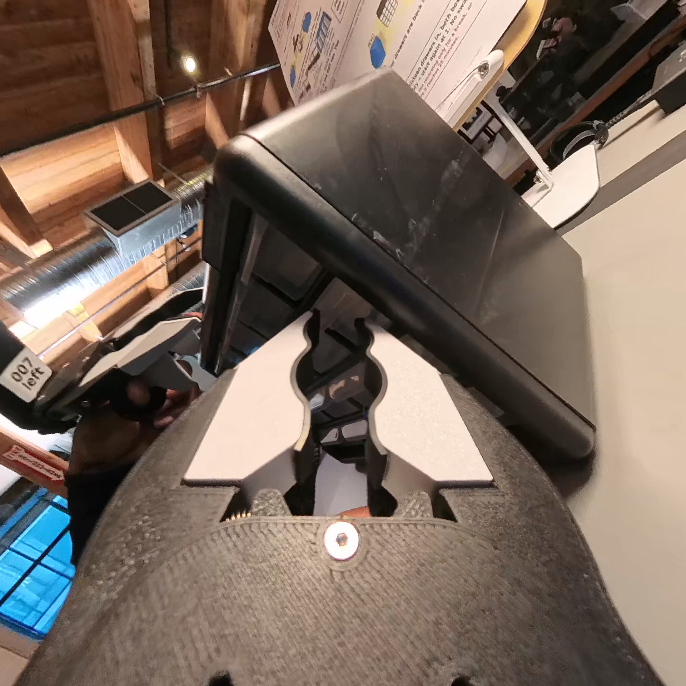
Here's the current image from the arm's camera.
How far is point [277, 227] from me, looking through this camera?
1: 24.0 centimetres
2: 2.5 centimetres
3: 11.2 centimetres
4: 5.3 centimetres
Answer: 3
What's the camera depth reading for point [3, 397]?
1: 11.2 centimetres
2: 15.8 centimetres
3: 31.3 centimetres
4: 22.2 centimetres
Answer: 4
If you measured from the camera, would point [0, 89] or point [646, 359] be closer?
1: point [646, 359]
2: point [0, 89]
Answer: 1
